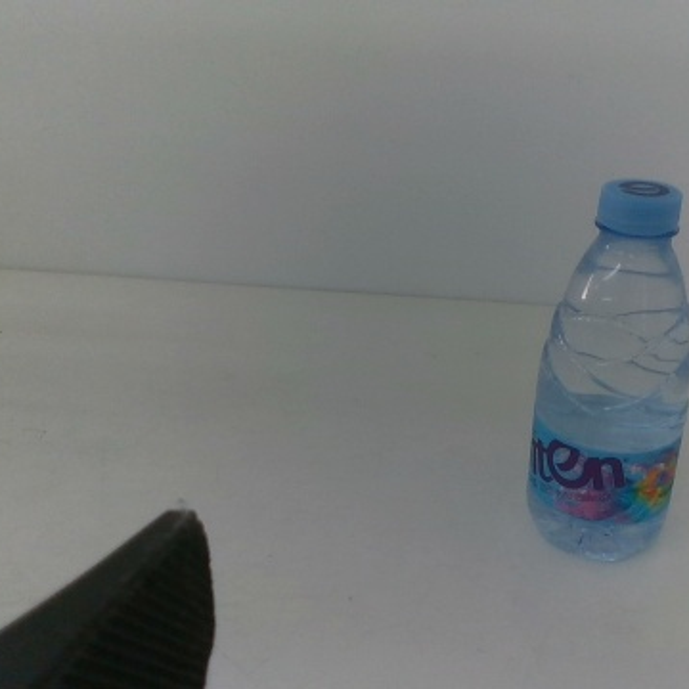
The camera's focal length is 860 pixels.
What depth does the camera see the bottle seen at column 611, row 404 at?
About 352 mm.
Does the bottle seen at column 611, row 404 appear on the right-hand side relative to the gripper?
Yes.
